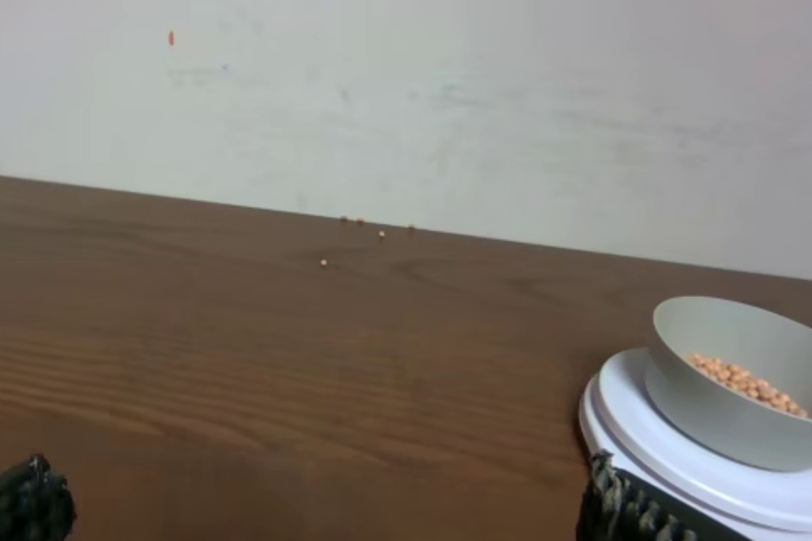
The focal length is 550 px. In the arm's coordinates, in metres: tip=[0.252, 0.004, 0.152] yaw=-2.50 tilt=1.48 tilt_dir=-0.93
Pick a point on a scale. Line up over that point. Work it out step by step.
Scale: pixel (794, 511)
Spot straight below the gripper: below the picture
Gap right in the picture ~ 0.252 m
Gap up in the picture ~ 0.119 m
Picture right, in the arm's axes = (cos(yaw), sin(yaw)) = (cos(-2.50), sin(-2.50)) = (-0.801, -0.598)
Picture up, in the arm's axes = (-sin(yaw), cos(yaw)) = (0.598, -0.801)
Move = gap right * picture right + gap up * picture up = 0.252 * (-0.801, -0.598) + 0.119 * (0.598, -0.801) = (-0.131, -0.246) m
Goal = tip + move = (0.252, 0.004) + (-0.131, -0.246) = (0.121, -0.242) m
Distance to move = sqrt((-0.131)**2 + (-0.246)**2) = 0.279 m
Already lined up (within 0.02 m)? 0.279 >= 0.02, so no
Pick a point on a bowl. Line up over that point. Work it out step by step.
Bowl: pixel (780, 440)
Spot straight below the gripper: below the picture
Gap right in the picture ~ 0.235 m
Gap up in the picture ~ 0.133 m
Picture right, in the arm's axes = (cos(yaw), sin(yaw)) = (cos(-2.50), sin(-2.50)) = (-0.801, -0.598)
Picture up, in the arm's axes = (-sin(yaw), cos(yaw)) = (0.598, -0.801)
Move = gap right * picture right + gap up * picture up = 0.235 * (-0.801, -0.598) + 0.133 * (0.598, -0.801) = (-0.109, -0.247) m
Goal = tip + move = (0.252, 0.004) + (-0.109, -0.247) = (0.143, -0.243) m
Distance to move = sqrt((-0.109)**2 + (-0.247)**2) = 0.270 m
Already lined up (within 0.02 m)? 0.270 >= 0.02, so no
